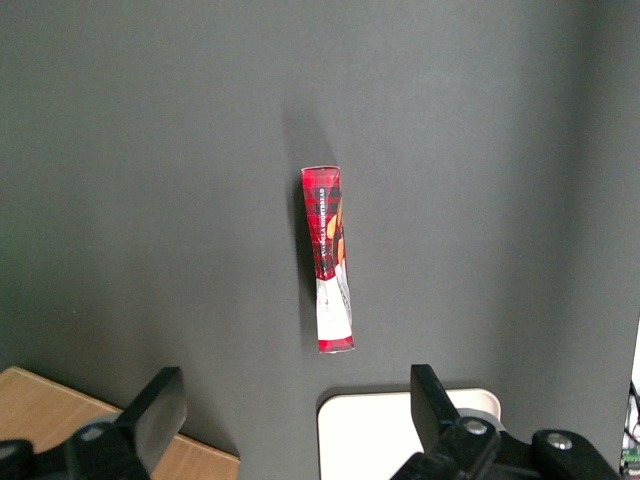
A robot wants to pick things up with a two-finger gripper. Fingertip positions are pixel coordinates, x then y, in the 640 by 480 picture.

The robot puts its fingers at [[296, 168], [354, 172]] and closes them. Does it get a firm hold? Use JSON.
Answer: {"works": false, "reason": "off_balance"}

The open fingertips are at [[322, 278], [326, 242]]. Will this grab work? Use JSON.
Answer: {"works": false, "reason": "too_narrow"}

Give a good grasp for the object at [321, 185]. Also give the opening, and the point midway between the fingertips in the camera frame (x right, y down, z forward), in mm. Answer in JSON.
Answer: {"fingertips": [[305, 262], [342, 259]], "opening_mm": 43, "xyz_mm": [2, 18, 447]}

